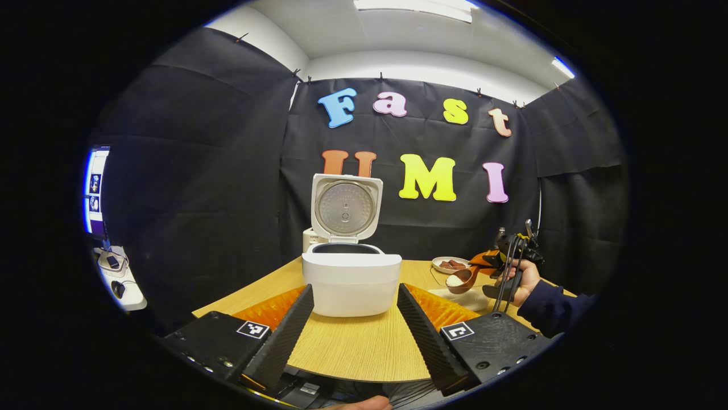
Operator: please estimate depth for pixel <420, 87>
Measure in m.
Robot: 0.97 m
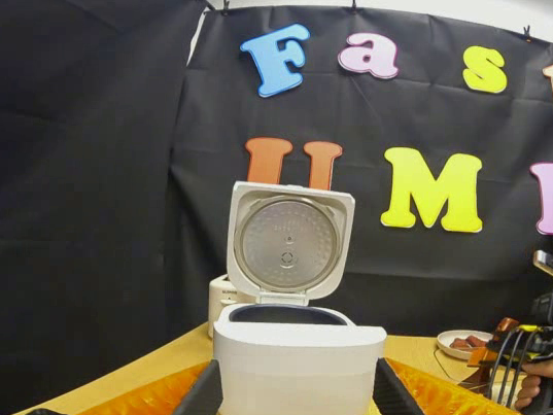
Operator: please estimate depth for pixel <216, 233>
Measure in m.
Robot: 1.03 m
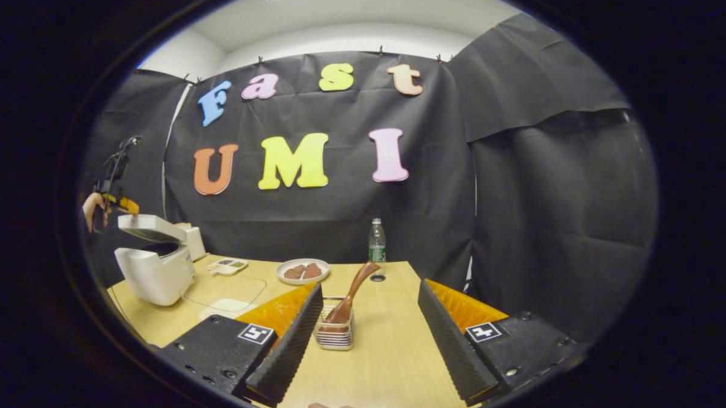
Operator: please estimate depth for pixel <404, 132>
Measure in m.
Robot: 0.87 m
